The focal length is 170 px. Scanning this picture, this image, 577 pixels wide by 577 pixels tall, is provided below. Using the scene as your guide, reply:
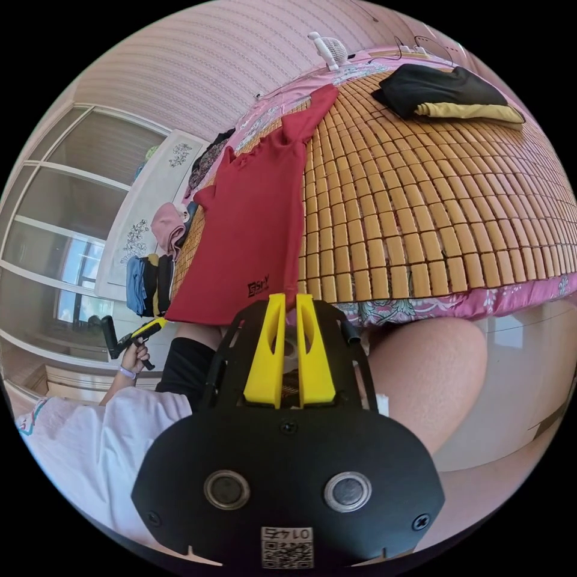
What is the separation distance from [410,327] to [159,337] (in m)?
1.598

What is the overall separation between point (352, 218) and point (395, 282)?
111mm

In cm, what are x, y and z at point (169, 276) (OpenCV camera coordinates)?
(-66.5, -10.3, 79.0)

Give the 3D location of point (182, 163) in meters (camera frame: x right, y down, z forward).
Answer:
(-1.049, -1.286, 1.145)

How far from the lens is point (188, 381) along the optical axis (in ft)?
1.082

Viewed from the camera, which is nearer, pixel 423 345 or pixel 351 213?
pixel 423 345

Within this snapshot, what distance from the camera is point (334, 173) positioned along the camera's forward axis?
254mm

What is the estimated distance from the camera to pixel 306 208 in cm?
28.0

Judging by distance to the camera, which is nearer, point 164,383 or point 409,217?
point 409,217

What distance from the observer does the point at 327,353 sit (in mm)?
74

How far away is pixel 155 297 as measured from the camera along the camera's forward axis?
2.347 ft

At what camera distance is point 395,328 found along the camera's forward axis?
0.683ft

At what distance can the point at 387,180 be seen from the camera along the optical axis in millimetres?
190

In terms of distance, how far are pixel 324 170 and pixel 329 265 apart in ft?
0.660

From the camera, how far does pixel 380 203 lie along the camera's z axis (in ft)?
0.642

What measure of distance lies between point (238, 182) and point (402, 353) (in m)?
0.603

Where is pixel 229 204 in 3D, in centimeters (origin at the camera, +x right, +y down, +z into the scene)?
(-17.9, -26.9, 44.4)

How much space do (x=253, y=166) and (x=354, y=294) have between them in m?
0.498

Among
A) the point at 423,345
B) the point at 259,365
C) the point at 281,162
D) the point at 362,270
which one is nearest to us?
the point at 259,365

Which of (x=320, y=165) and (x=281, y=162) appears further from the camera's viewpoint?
(x=281, y=162)

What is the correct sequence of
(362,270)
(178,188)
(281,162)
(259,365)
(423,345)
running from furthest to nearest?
(178,188) > (281,162) > (362,270) > (423,345) > (259,365)

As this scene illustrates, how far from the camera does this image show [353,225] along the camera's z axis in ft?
0.712

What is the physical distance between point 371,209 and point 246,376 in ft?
0.810
